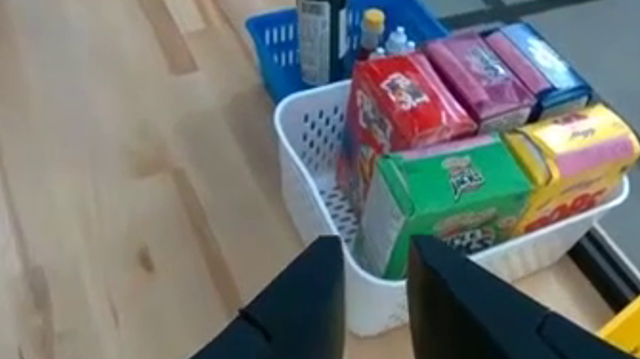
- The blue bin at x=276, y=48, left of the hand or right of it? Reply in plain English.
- It's left for the blue bin at x=276, y=48.
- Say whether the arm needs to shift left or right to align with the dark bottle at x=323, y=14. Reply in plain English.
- Left.
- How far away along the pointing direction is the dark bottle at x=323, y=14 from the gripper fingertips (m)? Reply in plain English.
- Approximately 0.330 metres.
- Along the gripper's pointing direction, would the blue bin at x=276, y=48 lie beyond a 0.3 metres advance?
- Yes
